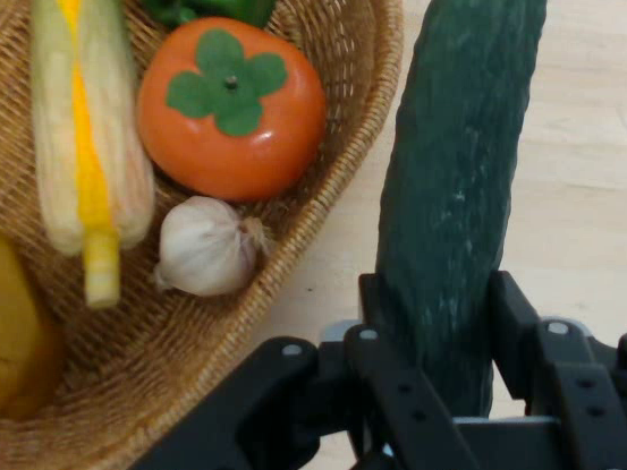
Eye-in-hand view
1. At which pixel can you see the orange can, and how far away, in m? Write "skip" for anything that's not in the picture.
skip
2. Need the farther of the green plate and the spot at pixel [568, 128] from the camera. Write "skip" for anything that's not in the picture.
skip
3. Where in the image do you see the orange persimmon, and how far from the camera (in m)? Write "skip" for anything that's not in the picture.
[229, 110], 0.309 meters
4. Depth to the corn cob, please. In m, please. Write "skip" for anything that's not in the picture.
0.322
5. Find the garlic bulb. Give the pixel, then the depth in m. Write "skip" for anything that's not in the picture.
[202, 246], 0.312 meters
